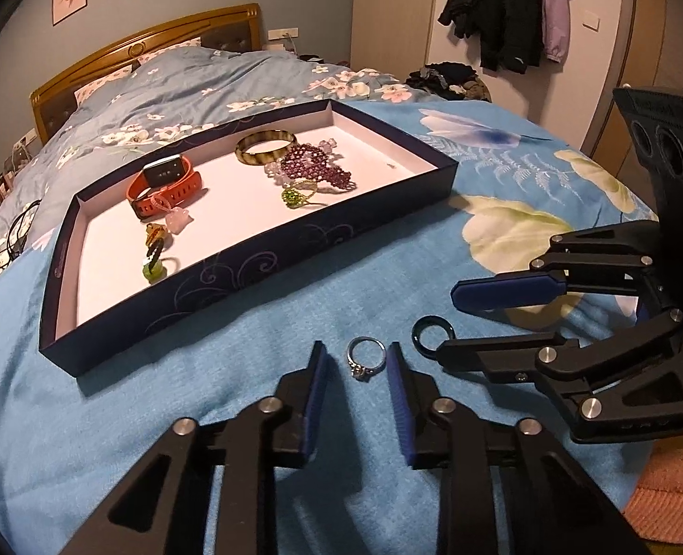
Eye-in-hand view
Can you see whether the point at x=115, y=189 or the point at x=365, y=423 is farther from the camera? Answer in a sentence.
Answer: Between the point at x=115, y=189 and the point at x=365, y=423, the one lying at greater depth is the point at x=115, y=189.
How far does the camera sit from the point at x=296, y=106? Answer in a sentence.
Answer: By my estimate, the point at x=296, y=106 is 27 centimeters from the camera.
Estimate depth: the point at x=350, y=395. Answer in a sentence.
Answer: The range from the camera to the point at x=350, y=395 is 12 centimeters.
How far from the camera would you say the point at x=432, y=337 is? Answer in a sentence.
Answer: The camera is separated from the point at x=432, y=337 by 14 centimeters.
